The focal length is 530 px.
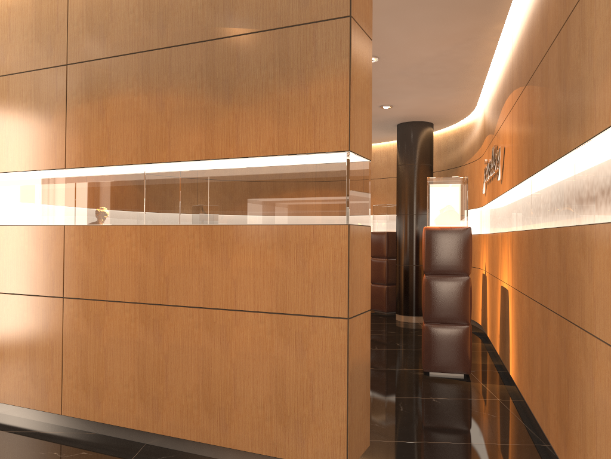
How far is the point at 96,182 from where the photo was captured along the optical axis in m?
3.67

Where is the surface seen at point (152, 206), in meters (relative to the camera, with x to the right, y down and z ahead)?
(-1.00, -0.15, 3.46)

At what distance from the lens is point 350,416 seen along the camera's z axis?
2.92m

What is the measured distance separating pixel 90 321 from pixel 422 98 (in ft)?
17.7

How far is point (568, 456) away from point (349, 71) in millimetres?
2412

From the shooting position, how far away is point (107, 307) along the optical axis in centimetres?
360

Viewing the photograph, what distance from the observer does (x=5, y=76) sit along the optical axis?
4.06 metres

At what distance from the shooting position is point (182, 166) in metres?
3.37

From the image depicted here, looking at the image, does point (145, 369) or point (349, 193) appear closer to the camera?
point (349, 193)

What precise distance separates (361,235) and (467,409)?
208cm

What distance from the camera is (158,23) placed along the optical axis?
11.4 feet

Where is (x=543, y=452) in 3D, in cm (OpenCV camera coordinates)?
(154, 144, 343)

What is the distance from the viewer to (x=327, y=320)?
2943 mm

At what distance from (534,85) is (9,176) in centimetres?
398

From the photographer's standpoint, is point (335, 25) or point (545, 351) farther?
point (545, 351)

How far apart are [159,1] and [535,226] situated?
3031 millimetres

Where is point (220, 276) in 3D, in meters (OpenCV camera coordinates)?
(-0.52, 0.29, 3.24)

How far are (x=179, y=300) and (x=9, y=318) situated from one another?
1585 millimetres

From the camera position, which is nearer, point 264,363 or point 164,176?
point 264,363

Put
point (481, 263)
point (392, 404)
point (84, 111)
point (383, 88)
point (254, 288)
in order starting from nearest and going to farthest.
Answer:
point (254, 288) → point (84, 111) → point (392, 404) → point (383, 88) → point (481, 263)

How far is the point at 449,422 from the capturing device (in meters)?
3.97

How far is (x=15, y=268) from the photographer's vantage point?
13.0 ft

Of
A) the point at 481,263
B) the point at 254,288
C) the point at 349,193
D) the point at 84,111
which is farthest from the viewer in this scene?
the point at 481,263
